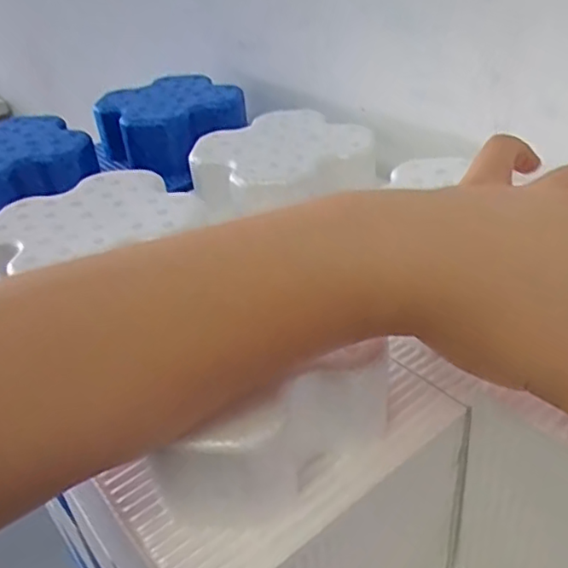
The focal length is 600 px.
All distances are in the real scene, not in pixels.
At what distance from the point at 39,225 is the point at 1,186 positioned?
3.81 inches

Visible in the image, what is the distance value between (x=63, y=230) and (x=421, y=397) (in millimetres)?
217

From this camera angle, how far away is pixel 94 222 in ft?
1.174

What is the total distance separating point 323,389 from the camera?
232 millimetres

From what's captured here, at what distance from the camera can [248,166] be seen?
1.278ft

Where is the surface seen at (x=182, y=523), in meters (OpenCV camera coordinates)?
(-0.040, 0.095, 0.237)

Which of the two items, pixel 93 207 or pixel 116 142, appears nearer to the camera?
pixel 93 207

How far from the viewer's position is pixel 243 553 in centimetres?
22.6

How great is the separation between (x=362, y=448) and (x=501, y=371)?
76mm

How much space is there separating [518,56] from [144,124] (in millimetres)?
287

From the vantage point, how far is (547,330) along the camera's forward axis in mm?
208

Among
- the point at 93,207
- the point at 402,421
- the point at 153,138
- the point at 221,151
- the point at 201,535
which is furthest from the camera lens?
the point at 153,138

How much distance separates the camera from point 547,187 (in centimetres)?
24.3

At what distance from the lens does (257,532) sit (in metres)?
0.232

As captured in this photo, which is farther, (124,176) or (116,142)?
(116,142)

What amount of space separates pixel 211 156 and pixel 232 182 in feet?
0.132

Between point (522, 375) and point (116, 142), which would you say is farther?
point (116, 142)

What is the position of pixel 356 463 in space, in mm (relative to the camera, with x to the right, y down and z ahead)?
(31, 76, 254)

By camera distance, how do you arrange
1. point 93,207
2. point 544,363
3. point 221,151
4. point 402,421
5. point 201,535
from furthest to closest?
point 221,151 → point 93,207 → point 402,421 → point 201,535 → point 544,363

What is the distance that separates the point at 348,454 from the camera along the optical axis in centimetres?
25.8

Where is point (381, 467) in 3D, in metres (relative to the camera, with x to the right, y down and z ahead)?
(0.041, 0.077, 0.251)

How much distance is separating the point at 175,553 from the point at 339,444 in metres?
0.080

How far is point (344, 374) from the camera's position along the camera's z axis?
0.772ft
